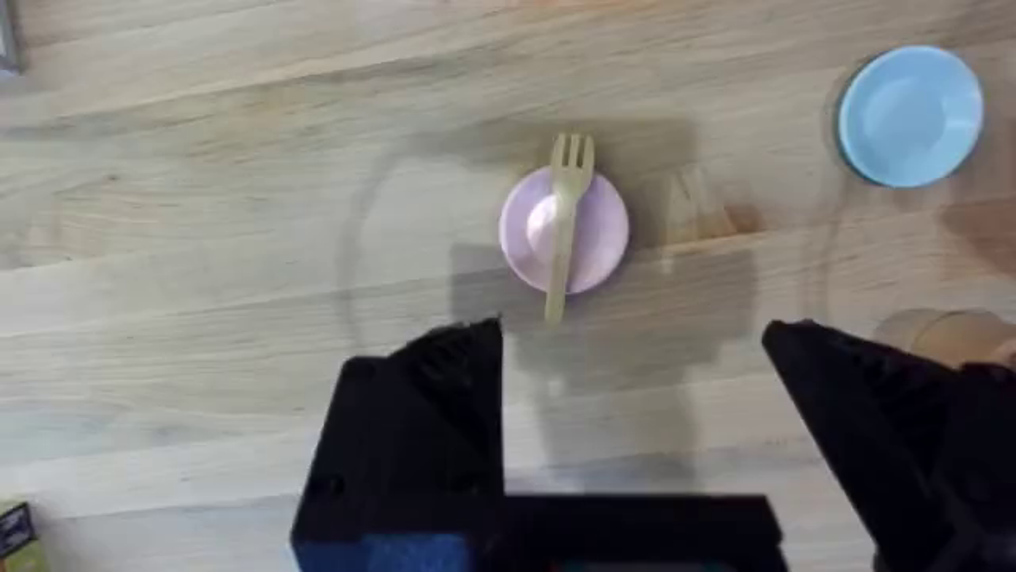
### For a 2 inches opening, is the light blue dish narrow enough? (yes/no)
no

